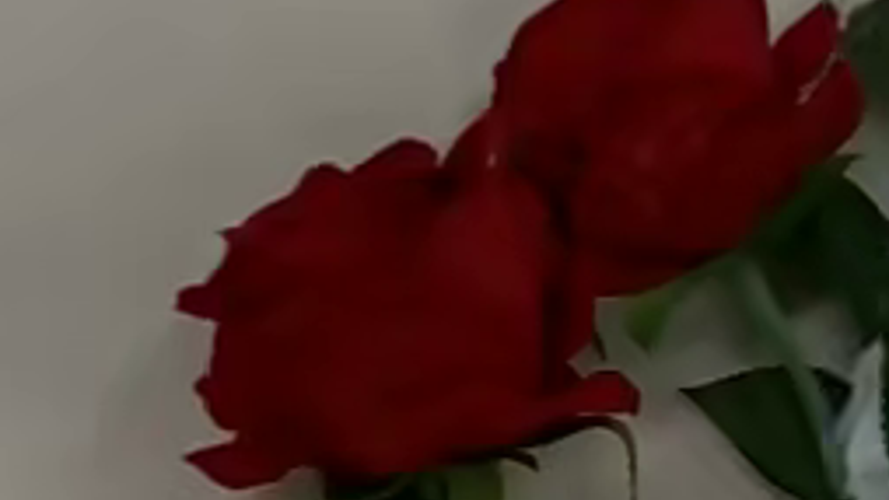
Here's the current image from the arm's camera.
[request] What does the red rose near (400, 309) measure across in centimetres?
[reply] 7.8
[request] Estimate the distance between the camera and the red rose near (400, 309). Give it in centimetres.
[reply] 25.0
